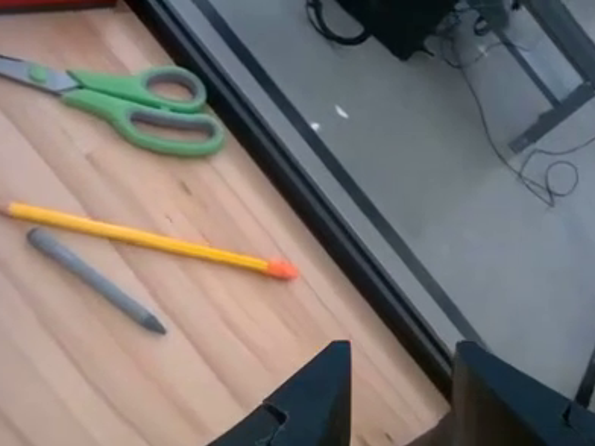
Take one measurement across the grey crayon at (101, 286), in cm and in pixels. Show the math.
Real size: about 8.7 cm
Edge pixels: (31, 231), (159, 333)
Size in the image = sqrt((159 - 31)^2 + (333 - 231)^2) = 164 px
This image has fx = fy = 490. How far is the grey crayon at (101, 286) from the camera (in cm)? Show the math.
Distance from the camera = focal length * real size / size in the image = 490 * 8.7 / 164 = 26.0 cm
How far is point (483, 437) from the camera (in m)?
0.087
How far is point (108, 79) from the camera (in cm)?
32.7
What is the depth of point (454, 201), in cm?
204.7
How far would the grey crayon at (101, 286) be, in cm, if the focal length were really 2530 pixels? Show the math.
Distance from the camera = focal length * real size / size in the image = 2530 * 8.7 / 164 = 134.2 cm
